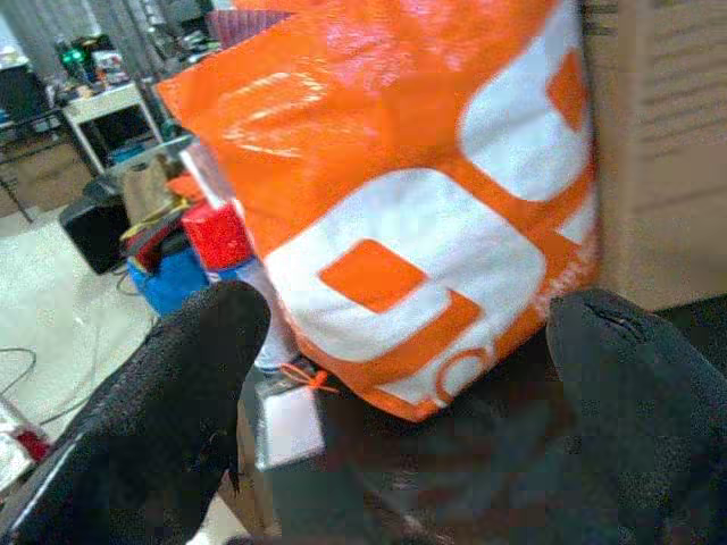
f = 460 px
Prompt: Determine whether the red-capped bottle located at [215, 234] is positioned farther from the camera than the spot at [526, 78]. Reply YES or NO.
Response: YES

Prompt: Does the spot at [265, 35] or the spot at [408, 296] sit farther from the camera?
Response: Of the spot at [265, 35] and the spot at [408, 296], the more remote from the camera is the spot at [408, 296].

Prompt: Quick one: the spot at [383, 461] nearer the lens than the spot at [626, 392]? Reply YES or NO.
Response: NO

Prompt: I want to know how far the spot at [260, 333] is from the camera. Measure in centimeters. Round it.
Response: Measured from the camera, the spot at [260, 333] is 10 cm away.

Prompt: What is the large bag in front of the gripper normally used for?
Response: Carrying shopping or other items.

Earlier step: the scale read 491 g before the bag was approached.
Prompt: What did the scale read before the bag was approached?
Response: 491 g.

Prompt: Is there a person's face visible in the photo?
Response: No, there is no face in view.

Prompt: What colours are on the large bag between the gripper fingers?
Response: Orange and white.

